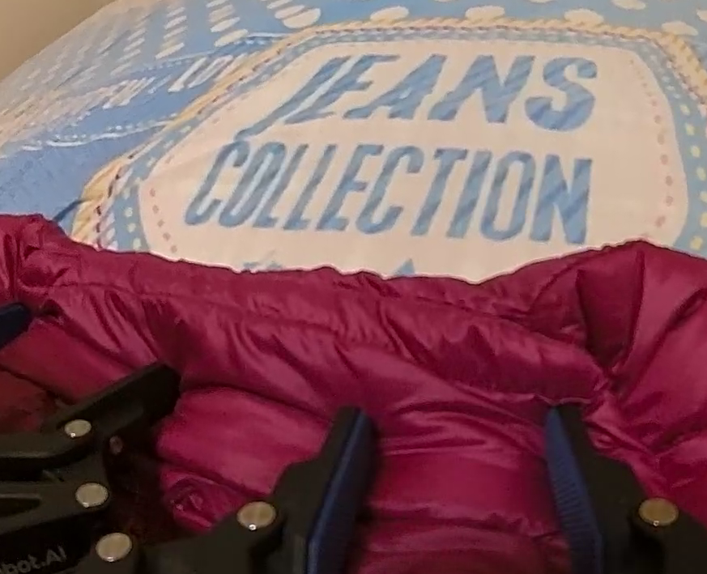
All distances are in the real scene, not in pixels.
Input: Compute the norm of the vector from point (269, 210) to point (189, 110). Roughly is fine.
Output: approx. 14 centimetres
Input: Which one's further back, point (700, 501) or point (535, 446)?
Output: point (535, 446)
Input: I want to know how far point (535, 446) is from point (240, 338). Roughly is fine.
Output: approx. 8 centimetres
Input: Tell me the distance between the camera and point (263, 160). Roughly is fine.
Output: approx. 23 centimetres
Input: I need the actual distance from point (700, 501) to point (263, 160), not the on-screen one. Roughly is fine.
Output: approx. 22 centimetres
Input: How much further away from here is point (269, 210) than point (240, 338)? Roughly is fine.
Output: approx. 7 centimetres
Input: what depth is point (189, 110) at
Roughly is fine.
Output: approx. 29 centimetres
Input: depth of point (374, 61)
Roughly is fine.
Output: approx. 28 centimetres
